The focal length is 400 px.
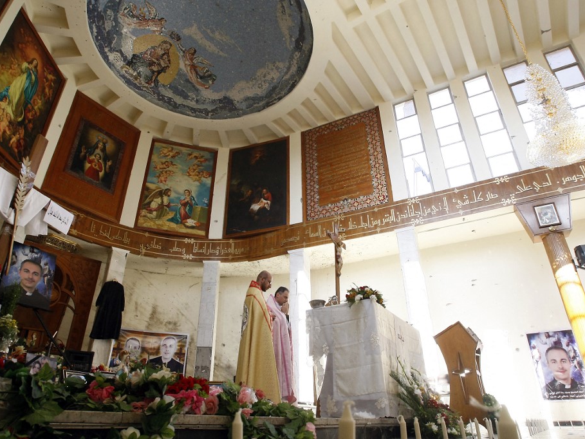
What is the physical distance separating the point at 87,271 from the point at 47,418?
8.42 m

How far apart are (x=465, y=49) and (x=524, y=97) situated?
173 cm

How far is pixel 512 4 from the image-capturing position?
8.65 meters

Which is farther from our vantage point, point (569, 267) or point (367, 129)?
point (367, 129)

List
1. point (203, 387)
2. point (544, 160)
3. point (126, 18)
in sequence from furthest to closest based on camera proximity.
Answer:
point (126, 18)
point (544, 160)
point (203, 387)

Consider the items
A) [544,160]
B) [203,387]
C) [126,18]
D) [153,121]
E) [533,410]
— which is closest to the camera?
[203,387]

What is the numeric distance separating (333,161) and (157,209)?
4785mm

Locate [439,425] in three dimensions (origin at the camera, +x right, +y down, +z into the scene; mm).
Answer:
(1543, 2165, 4253)

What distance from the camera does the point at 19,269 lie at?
6.66 meters

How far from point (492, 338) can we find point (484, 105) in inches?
205

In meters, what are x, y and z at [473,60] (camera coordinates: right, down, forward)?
(4.26, -3.76, 9.60)

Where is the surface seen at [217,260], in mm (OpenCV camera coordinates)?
(-1932, 1044, 10199)

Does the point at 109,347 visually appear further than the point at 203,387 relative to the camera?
Yes

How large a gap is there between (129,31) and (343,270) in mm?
7991

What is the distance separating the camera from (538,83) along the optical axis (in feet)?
19.3

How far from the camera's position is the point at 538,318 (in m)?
7.95

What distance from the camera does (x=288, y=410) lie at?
110 inches

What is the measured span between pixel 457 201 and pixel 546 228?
1.64 meters

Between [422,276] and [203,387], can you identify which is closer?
[203,387]

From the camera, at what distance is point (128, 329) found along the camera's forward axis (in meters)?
9.84

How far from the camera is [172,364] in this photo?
9.75 metres

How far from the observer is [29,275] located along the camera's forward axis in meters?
6.64

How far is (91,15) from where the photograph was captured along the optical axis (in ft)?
28.6
